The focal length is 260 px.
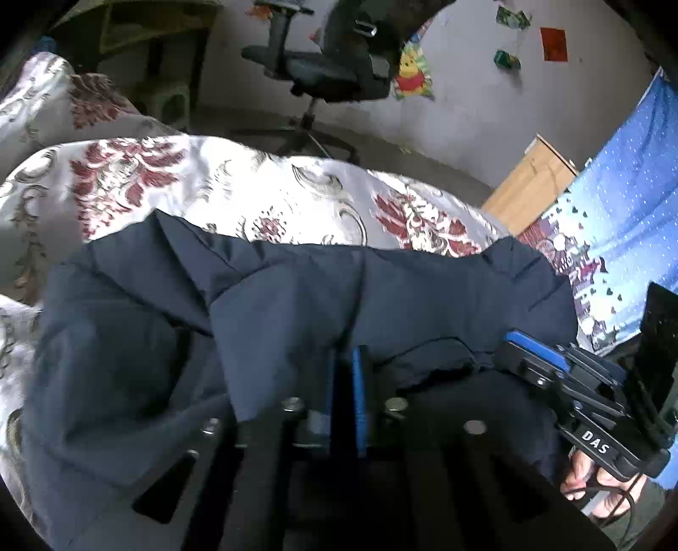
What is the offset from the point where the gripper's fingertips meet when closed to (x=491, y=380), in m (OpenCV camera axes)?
(0.096, 0.026, 0.006)

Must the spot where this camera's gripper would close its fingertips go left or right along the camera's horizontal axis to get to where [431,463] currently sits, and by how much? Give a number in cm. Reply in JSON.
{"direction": "right", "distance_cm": 2.2}

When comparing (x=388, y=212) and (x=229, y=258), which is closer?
(x=229, y=258)

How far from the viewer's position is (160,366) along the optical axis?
0.091 metres

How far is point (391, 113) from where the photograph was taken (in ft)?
4.669

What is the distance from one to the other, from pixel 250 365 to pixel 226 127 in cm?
141.4

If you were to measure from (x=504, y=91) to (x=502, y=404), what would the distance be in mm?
2124

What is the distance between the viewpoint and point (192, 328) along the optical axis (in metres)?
0.117

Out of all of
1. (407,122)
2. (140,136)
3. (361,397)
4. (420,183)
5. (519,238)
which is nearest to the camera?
(361,397)

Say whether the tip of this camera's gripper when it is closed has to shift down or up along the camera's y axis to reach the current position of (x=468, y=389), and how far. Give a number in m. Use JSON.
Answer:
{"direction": "down", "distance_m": 0.028}

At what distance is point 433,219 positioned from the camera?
1.013 feet

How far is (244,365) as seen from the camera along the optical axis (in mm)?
98

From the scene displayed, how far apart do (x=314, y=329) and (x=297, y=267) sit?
0.107 feet

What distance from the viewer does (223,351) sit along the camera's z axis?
0.103 m

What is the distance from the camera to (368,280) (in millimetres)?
138

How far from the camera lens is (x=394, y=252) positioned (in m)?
0.158

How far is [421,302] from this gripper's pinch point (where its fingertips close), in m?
0.054

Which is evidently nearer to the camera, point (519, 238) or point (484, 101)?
point (519, 238)

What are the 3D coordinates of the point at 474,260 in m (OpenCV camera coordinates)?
(0.110, -0.020, 0.191)

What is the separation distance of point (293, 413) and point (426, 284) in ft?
0.356

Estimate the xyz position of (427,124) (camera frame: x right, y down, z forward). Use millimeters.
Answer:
(615, -1126, 1498)

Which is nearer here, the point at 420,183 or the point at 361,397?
the point at 361,397

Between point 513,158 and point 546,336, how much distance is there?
2353 millimetres

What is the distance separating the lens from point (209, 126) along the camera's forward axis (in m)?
1.048

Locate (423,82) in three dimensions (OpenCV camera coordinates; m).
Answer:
(0.527, -1.283, 1.219)

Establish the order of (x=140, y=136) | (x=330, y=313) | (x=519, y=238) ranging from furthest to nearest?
1. (x=519, y=238)
2. (x=140, y=136)
3. (x=330, y=313)

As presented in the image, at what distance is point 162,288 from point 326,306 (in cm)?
8.9
